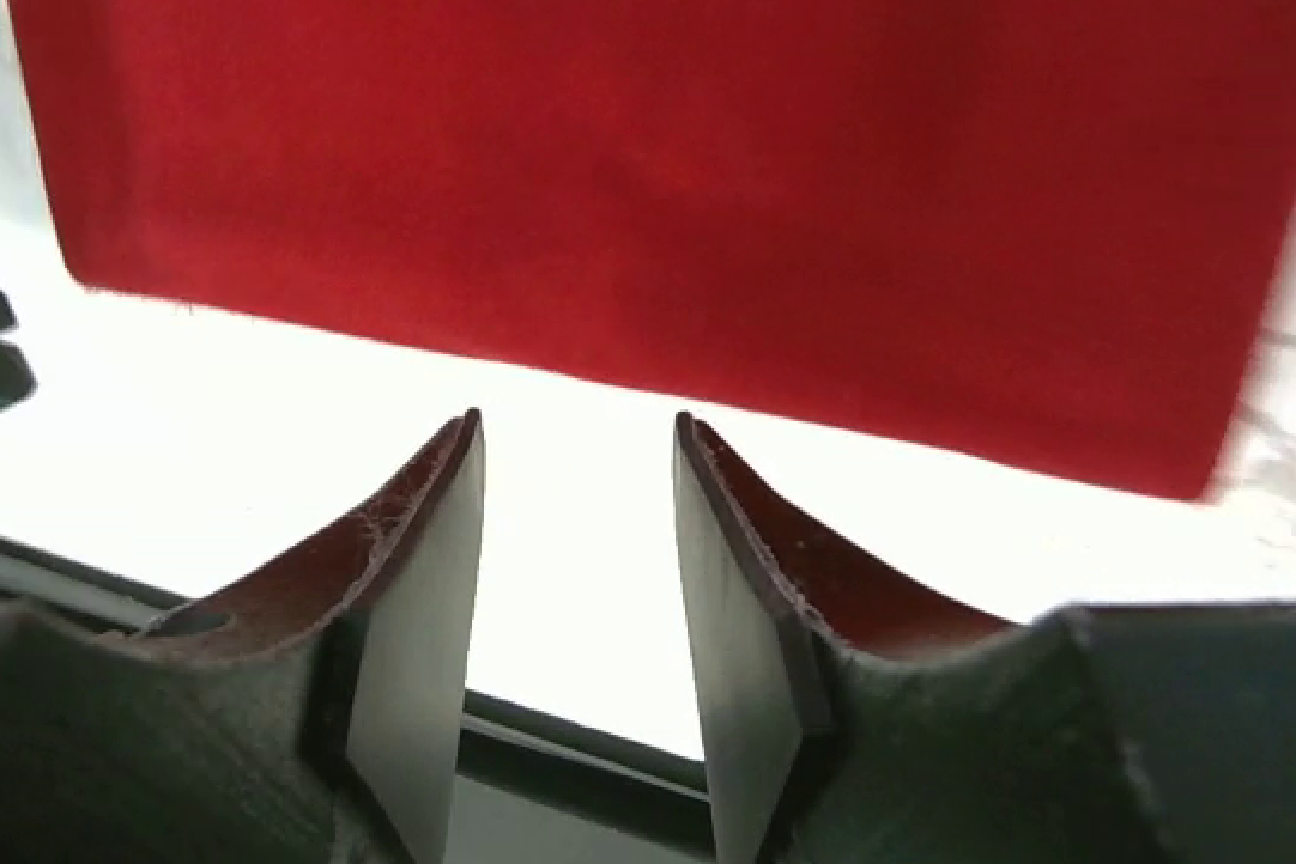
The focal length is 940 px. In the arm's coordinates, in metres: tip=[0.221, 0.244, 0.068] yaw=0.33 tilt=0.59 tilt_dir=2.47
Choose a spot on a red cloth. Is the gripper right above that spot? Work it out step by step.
Red cloth: pixel (861, 80)
Spot straight below the gripper: (649, 339)
Error right in the image ~ 0.036 m
Error up in the image ~ 0.051 m
Image right, in the arm's axes = (cos(yaw), sin(yaw)) = (cos(0.33), sin(0.33)) = (0.946, 0.324)
Image up, in the arm's axes = (-sin(yaw), cos(yaw)) = (-0.324, 0.946)
Move = error right * image right + error up * image up = 0.036 * (0.946, 0.324) + 0.051 * (-0.324, 0.946) = (0.018, 0.060) m
Goal = tip + move = (0.221, 0.244) + (0.018, 0.060) = (0.239, 0.304) m
Distance to move = sqrt(0.018**2 + 0.060**2) = 0.063 m
Lined up (within 0.02 m)? 0.063 >= 0.02, so no
